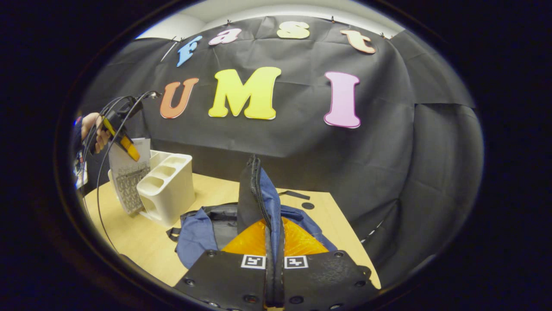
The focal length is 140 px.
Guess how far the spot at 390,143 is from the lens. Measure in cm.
46.1cm.
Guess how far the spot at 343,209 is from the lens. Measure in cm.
64.2cm.
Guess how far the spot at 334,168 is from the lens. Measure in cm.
59.8cm.
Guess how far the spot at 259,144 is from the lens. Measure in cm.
61.4cm.
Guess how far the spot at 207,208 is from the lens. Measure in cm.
39.2cm.
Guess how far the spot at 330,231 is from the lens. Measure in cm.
40.2cm.
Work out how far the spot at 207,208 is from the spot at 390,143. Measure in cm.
78.2cm.
